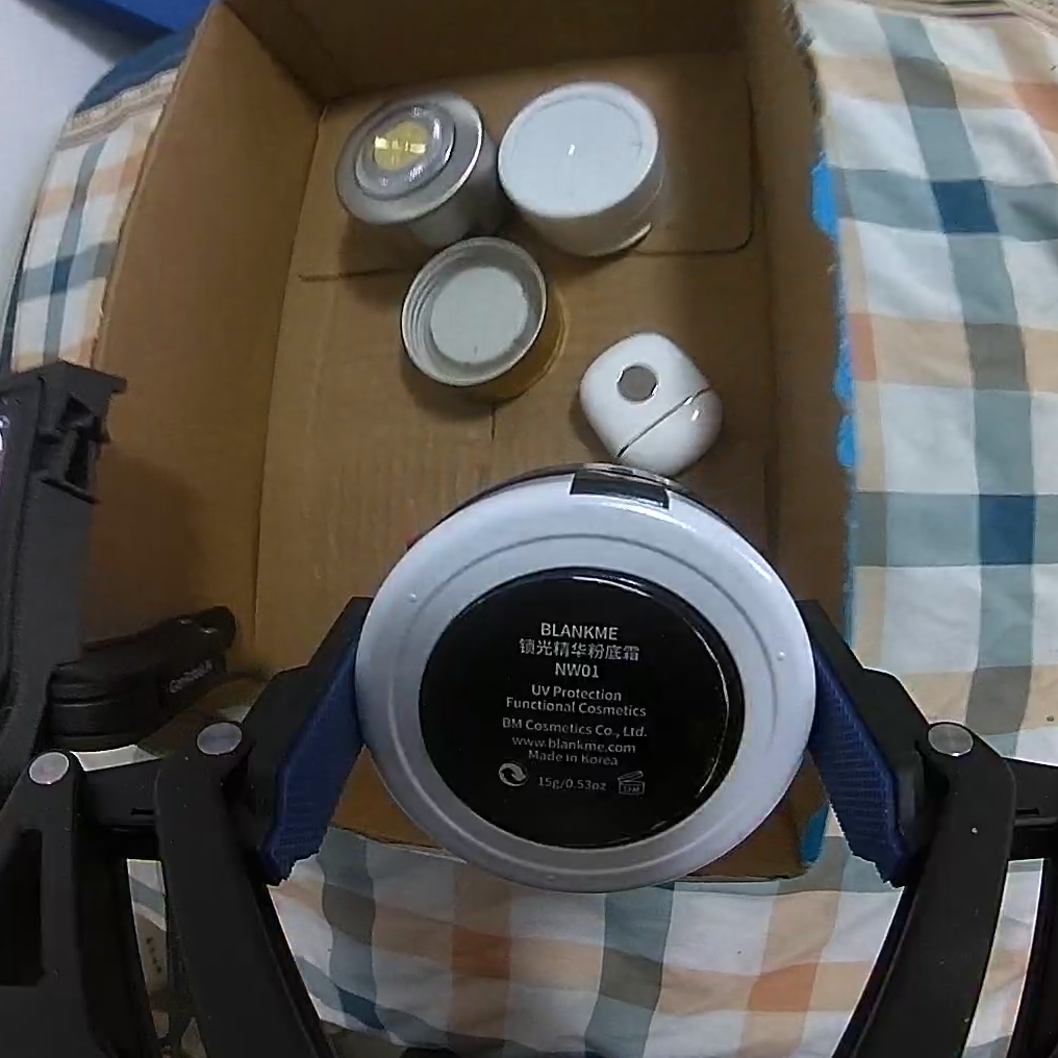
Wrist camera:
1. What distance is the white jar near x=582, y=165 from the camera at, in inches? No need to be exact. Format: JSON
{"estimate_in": 9}
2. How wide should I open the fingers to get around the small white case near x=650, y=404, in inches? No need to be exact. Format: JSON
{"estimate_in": 2}
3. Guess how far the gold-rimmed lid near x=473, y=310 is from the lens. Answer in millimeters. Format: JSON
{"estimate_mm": 255}
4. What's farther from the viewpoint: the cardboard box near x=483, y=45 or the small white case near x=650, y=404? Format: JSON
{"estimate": "cardboard box"}
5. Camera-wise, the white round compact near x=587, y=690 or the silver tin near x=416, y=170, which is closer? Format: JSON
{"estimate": "white round compact"}
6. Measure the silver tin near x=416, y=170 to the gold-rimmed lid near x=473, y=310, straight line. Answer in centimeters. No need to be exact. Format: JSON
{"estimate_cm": 6}
